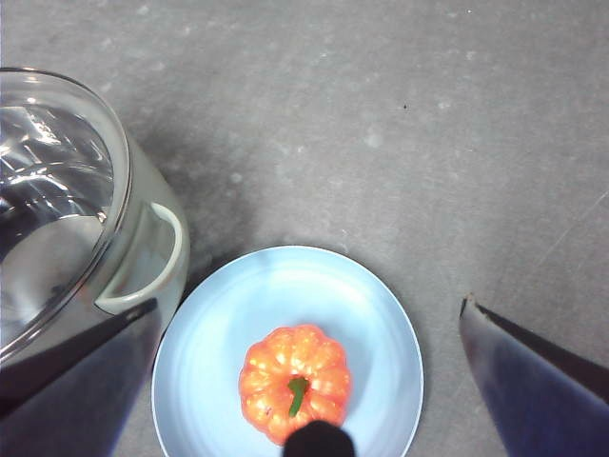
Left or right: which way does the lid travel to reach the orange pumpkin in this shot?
right
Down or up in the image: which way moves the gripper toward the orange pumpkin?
down
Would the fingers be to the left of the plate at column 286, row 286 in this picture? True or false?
false
